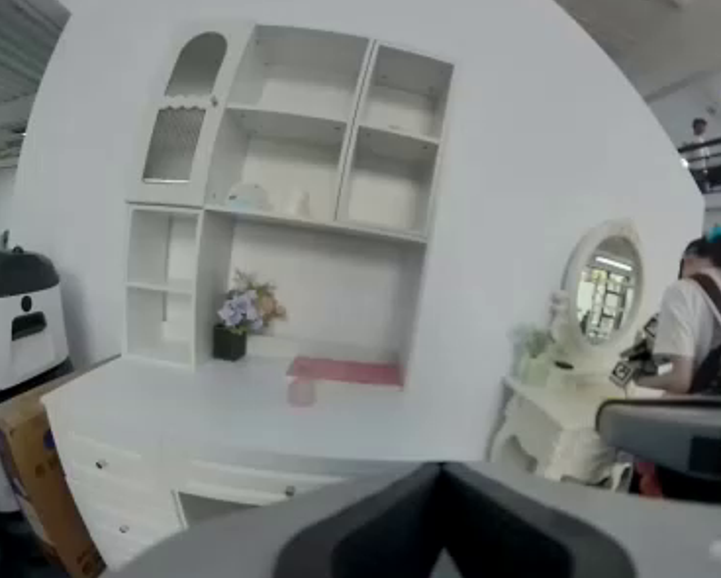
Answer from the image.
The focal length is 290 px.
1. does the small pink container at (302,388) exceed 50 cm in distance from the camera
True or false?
true
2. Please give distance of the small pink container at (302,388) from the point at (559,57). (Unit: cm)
172.7 cm
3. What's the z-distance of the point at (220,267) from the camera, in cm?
103.4 cm
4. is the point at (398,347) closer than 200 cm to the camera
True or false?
true
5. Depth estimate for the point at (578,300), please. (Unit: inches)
46.0 in
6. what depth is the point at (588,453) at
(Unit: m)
0.768 m
